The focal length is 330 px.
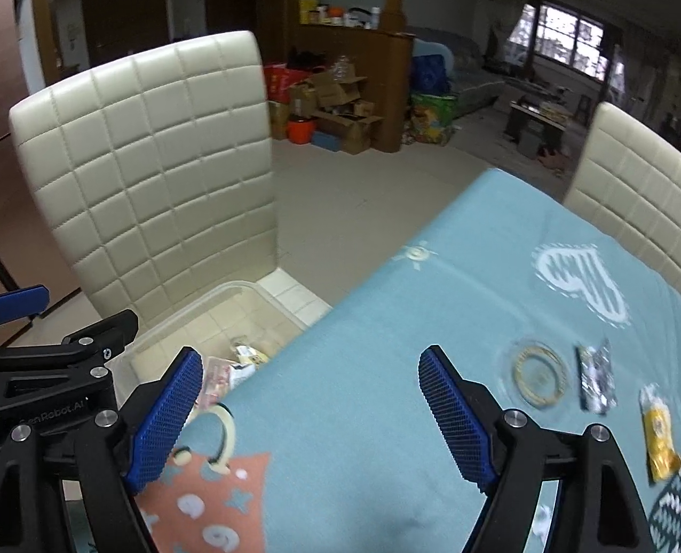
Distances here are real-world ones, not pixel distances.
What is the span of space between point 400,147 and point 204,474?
246.4cm

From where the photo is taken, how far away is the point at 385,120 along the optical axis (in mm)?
2080

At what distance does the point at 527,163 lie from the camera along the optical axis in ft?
8.06

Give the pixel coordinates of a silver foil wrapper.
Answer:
(596, 378)

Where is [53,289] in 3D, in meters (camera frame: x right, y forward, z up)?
(-1.247, 1.031, -0.068)

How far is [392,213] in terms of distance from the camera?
171.1 centimetres

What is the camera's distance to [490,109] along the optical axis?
3503 mm

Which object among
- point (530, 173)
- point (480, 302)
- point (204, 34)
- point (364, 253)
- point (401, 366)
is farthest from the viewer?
point (204, 34)

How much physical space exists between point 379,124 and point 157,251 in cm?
201.7

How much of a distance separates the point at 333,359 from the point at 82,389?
19.0 cm

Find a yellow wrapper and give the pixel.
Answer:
(659, 433)

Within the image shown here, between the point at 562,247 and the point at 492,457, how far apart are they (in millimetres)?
426

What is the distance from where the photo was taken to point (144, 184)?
1.330 ft

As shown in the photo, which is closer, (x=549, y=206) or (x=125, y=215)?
(x=125, y=215)

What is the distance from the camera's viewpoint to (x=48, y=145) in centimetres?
26.3

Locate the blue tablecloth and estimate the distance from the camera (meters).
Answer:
(363, 354), 0.259 meters

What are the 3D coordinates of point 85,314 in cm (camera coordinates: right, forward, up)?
(-108.1, 108.8, -17.3)

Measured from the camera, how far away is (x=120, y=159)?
35.8 centimetres

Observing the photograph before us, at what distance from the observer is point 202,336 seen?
532mm

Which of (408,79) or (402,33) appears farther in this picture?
(408,79)
